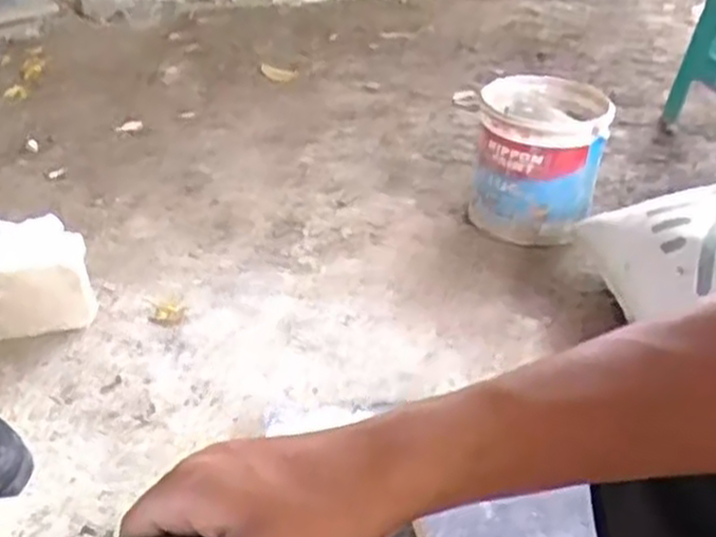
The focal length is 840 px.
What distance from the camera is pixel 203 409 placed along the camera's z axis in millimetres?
913

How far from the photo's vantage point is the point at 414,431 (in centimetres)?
32.8

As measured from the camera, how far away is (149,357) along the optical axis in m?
0.971

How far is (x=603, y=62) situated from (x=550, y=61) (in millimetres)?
124

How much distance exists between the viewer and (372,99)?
1591 millimetres

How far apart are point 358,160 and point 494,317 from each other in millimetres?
471

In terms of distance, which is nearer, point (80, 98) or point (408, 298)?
point (408, 298)

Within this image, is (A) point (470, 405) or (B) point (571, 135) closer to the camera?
(A) point (470, 405)

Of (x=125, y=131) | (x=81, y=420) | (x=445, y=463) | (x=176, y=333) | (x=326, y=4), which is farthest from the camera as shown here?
(x=326, y=4)

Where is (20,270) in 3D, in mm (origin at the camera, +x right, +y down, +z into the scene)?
(-389, 2, 957)

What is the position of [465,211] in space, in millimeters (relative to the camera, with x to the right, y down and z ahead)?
(151, -80, 1189)

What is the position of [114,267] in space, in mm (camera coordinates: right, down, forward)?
(-320, -1, 1096)

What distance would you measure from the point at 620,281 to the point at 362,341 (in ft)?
1.022

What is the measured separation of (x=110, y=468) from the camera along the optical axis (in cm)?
85.3

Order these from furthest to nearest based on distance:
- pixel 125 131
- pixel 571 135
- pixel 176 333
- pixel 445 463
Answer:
pixel 125 131 > pixel 571 135 > pixel 176 333 > pixel 445 463

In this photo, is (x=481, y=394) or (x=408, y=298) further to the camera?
(x=408, y=298)

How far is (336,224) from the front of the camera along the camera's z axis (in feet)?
4.063

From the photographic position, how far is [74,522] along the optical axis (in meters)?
0.407

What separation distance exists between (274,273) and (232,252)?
6.8cm

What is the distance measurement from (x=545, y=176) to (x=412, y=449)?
34.24 inches

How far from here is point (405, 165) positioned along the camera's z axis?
136.9 centimetres

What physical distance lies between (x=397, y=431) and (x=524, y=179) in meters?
0.853

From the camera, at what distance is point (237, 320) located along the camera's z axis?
1026mm
